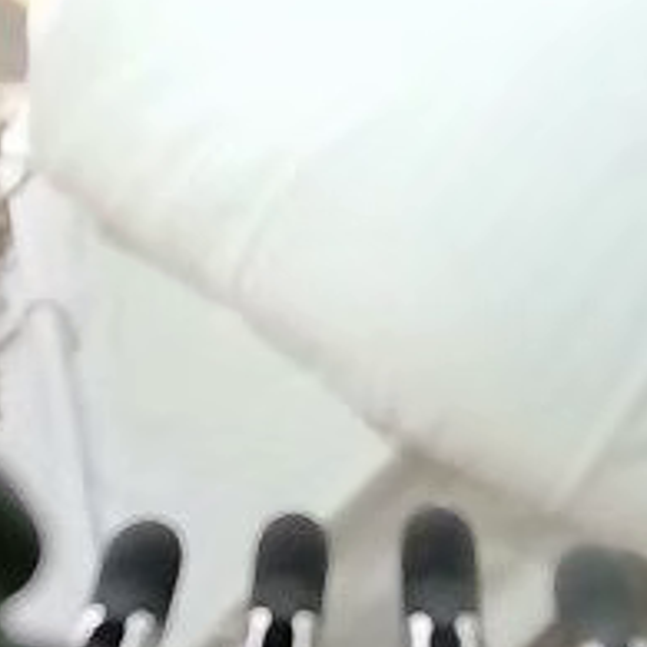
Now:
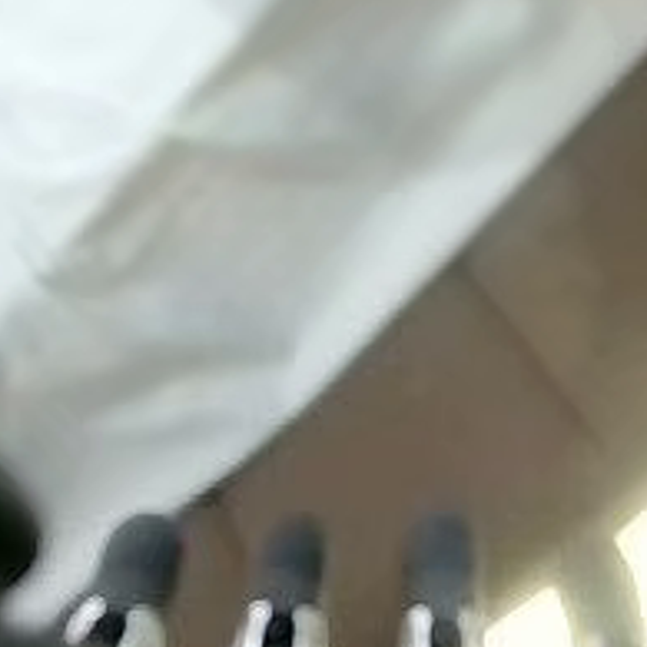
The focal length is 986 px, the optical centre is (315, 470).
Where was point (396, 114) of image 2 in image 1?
[357, 646]
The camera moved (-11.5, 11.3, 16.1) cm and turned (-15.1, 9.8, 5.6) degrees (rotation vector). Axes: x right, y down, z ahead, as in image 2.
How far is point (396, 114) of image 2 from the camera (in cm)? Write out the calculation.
Same point in image 1: (357, 646)
Lens distortion: small
With the camera's turn undone = (357, 646) rotated by (15.1, -9.8, -5.6) degrees = (192, 388)
Parallax in y = 388 − 114 = 274 px
Pixels from centre = 388 − 470 = -82 px
Depth = (focal length × move down − pixels from centre × move ahead) / parallax = (986 × 11.3 − (-82) × 16.1) / 274 = (11141.8 − (-1320.2)) / 274 = 12462 / 274 = 45.5 cm
